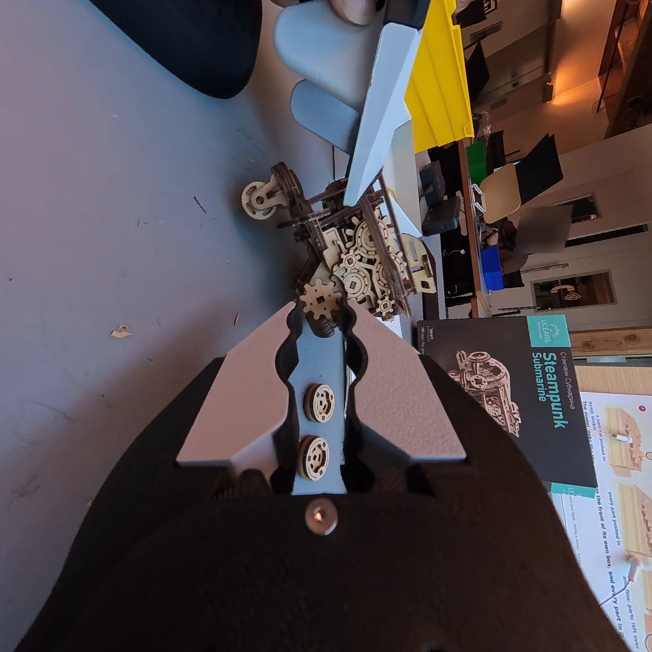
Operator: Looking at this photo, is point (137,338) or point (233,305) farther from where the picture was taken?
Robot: Point (233,305)
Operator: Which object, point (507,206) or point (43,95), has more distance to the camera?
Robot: Point (507,206)
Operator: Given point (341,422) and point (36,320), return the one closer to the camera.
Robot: Point (36,320)
